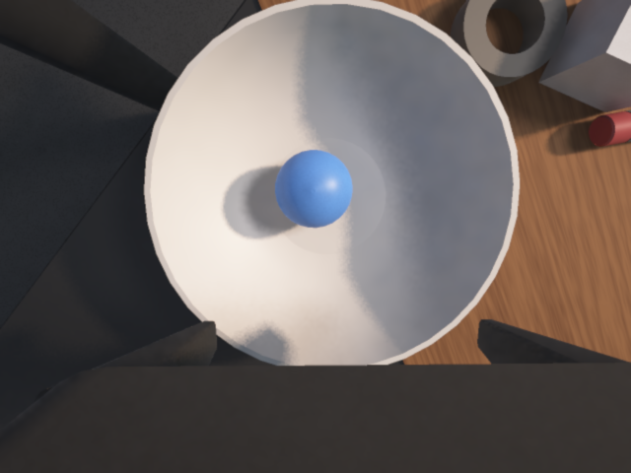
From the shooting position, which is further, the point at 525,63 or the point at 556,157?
the point at 556,157

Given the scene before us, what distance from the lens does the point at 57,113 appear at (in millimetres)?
1057

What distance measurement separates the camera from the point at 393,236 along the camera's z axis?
0.689 ft

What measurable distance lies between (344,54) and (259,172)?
8.2 cm

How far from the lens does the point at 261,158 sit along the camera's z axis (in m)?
0.202

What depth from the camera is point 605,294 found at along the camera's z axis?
0.222 m

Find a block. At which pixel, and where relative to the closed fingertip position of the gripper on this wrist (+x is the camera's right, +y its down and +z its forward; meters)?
(595,55), offset (0.125, -0.127, 0.032)

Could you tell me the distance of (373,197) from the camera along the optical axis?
20.8cm

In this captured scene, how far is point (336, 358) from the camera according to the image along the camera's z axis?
179 millimetres

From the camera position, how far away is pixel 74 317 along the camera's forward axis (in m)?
0.230

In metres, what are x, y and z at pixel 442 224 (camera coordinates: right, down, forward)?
(0.076, -0.007, 0.193)

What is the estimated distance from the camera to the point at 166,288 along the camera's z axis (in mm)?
226

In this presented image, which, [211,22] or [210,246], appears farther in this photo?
[211,22]

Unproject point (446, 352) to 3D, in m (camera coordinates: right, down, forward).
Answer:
(0.093, 0.083, 0.230)

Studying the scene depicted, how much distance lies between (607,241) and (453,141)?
137 mm

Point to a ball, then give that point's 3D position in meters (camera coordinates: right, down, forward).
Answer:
(314, 188), at (-0.001, -0.024, 0.163)

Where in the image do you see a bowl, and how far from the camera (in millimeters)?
(397,160), 202 millimeters

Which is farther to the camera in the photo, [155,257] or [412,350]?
[155,257]

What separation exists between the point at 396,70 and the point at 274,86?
6.7 cm
